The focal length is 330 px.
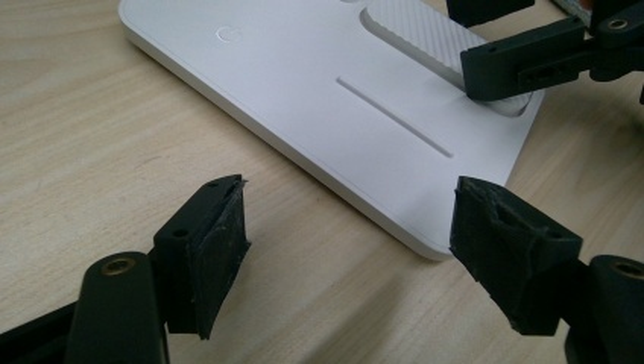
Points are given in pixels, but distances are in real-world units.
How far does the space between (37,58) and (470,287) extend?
0.19 meters

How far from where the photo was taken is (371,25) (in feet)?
0.49

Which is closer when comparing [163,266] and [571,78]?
[163,266]

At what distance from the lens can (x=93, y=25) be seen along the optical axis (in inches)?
5.60

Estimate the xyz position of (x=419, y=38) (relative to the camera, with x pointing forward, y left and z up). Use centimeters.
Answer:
(15.2, -4.5, 6.7)

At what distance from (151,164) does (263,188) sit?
0.04 meters

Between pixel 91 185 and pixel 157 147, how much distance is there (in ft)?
0.08

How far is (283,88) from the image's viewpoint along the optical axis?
0.12 metres

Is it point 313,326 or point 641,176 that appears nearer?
point 313,326

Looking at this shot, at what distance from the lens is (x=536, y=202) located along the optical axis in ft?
0.48

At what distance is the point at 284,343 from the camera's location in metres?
0.10

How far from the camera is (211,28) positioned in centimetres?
13.5

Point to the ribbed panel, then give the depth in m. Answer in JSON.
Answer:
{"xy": [421, 31], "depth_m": 0.158}

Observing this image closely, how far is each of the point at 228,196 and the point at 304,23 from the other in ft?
0.31

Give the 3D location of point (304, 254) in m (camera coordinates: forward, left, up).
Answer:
(0.113, 0.006, -0.024)

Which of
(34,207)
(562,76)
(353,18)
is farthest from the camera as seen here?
(353,18)

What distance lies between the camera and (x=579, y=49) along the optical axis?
0.12 m

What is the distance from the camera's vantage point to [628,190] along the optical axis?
0.16m
